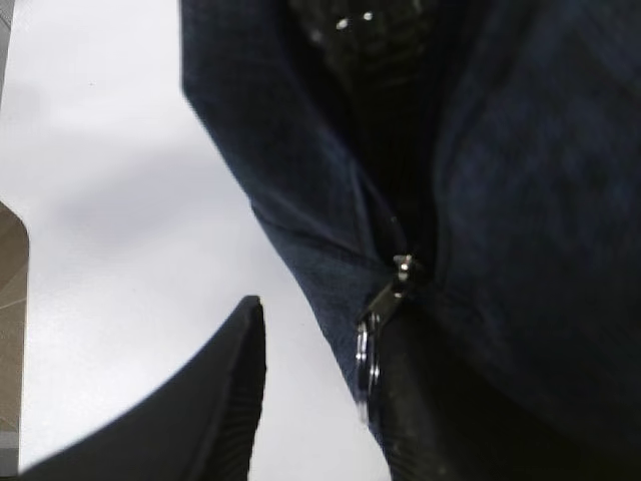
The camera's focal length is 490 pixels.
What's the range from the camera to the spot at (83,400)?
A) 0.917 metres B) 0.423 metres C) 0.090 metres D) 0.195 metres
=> D)
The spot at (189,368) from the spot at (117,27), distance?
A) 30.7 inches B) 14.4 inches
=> B)
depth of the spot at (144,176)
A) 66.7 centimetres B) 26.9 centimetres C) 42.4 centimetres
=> B)
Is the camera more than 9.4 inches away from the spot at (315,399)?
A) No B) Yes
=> A)
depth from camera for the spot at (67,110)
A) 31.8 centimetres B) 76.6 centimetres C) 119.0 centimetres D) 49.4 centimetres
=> A)
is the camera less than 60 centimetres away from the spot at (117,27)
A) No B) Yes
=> B)
